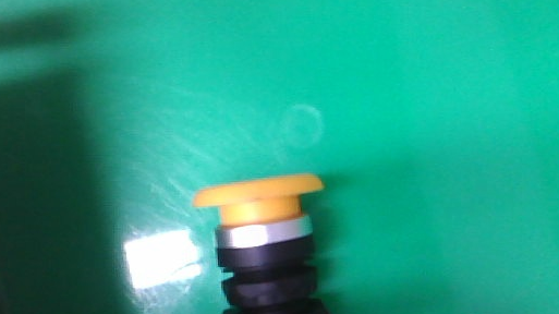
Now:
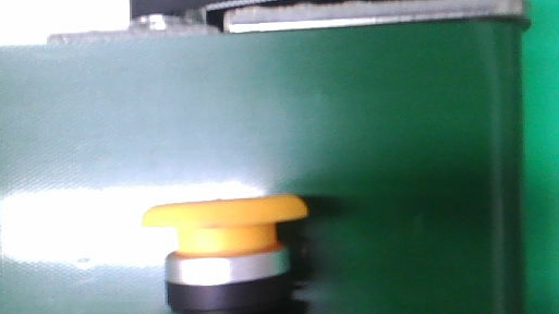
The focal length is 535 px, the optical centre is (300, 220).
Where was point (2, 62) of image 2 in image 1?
out of view
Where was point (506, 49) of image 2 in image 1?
out of view
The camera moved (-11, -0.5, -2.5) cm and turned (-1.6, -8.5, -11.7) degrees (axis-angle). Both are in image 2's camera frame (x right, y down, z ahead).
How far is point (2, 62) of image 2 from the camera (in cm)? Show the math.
Match in image 1: out of view, so can't triangulate
Depth by eye ≈ 15.0 cm
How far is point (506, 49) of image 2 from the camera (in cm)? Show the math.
Match in image 1: out of view, so can't triangulate
Depth by eye ≈ 14.3 cm
